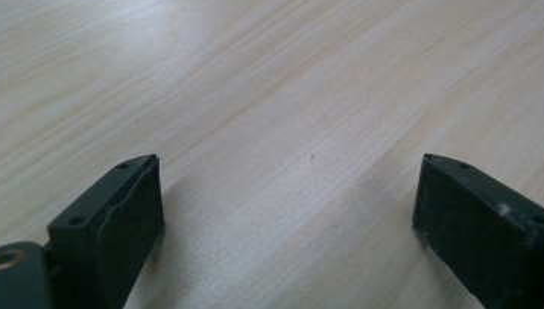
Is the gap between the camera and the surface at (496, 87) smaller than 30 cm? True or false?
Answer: True
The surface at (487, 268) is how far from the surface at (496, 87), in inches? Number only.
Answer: 3.6
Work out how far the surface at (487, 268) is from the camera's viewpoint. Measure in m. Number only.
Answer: 0.070
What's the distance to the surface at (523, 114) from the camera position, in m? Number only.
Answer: 0.127
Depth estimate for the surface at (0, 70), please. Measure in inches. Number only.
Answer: 5.1
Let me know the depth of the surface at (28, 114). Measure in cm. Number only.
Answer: 11.9
